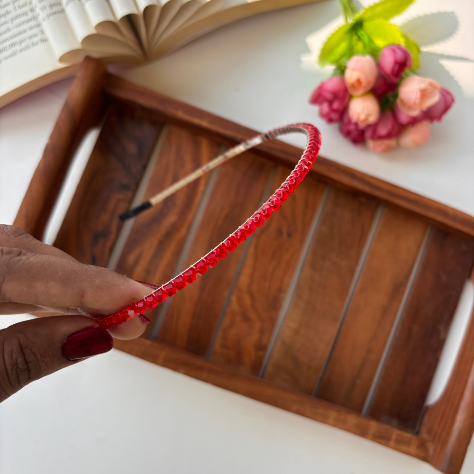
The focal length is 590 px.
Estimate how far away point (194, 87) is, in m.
0.384
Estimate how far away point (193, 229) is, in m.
0.360
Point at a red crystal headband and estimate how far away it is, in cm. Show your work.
Location: (232, 237)
Edges: (104, 328), (314, 127)
Apparent size = √((314 − 104)² + (328 − 127)²) = 291 px
True size ≈ 13.2 cm
Depth = focal length × true size / apparent size = 590 × 13.2 / 291 = 26.8 cm
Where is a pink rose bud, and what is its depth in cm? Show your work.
Location: (331, 98)
Edges: (328, 123), (334, 76)
Apparent size = √((334 − 328)² + (123 − 76)²) = 47 px
True size ≈ 2.9 cm
Depth = focal length × true size / apparent size = 590 × 2.9 / 47 = 36.4 cm
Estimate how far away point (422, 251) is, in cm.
36.4
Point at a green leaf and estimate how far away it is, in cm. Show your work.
Location: (337, 45)
Edges: (322, 65), (351, 25)
Apparent size = √((351 − 322)² + (65 − 25)²) = 49 px
True size ≈ 3.2 cm
Depth = focal length × true size / apparent size = 590 × 3.2 / 49 = 38.5 cm
